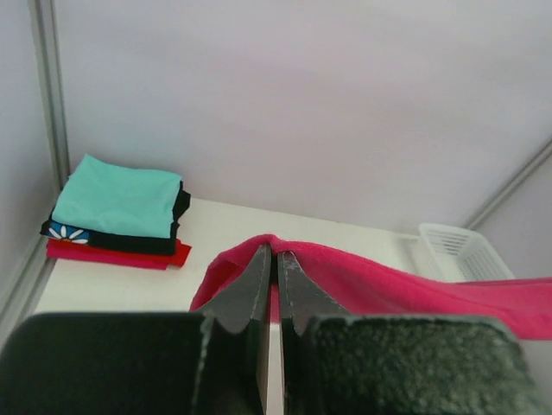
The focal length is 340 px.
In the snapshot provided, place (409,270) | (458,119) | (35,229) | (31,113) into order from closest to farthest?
(31,113) → (35,229) → (458,119) → (409,270)

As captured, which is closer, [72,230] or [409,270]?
[72,230]

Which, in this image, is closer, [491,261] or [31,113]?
[31,113]

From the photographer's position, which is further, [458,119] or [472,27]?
[458,119]

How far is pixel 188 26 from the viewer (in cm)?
63.1

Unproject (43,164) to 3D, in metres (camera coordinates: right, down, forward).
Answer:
(-0.496, -0.091, 0.721)

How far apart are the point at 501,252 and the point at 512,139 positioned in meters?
0.341

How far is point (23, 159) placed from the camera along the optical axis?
628mm

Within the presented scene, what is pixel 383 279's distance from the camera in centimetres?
15.6

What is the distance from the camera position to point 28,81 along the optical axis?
595 millimetres

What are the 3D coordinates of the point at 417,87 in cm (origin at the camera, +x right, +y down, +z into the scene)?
(32.0, -27.0, 76.2)

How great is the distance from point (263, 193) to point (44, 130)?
1.698ft

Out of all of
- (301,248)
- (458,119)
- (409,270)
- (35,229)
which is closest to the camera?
(301,248)

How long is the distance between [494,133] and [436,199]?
0.239 m

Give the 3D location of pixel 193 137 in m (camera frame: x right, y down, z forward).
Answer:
(-0.192, -0.162, 0.794)

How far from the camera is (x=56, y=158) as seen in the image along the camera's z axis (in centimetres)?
77.0

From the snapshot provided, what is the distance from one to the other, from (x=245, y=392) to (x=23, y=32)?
713 mm

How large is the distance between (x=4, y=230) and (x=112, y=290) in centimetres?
21.3

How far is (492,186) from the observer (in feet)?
3.312

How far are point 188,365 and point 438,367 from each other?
0.022 metres

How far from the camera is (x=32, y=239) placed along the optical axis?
2.345ft

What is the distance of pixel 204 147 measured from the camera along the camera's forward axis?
0.814 metres

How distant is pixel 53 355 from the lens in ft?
0.101
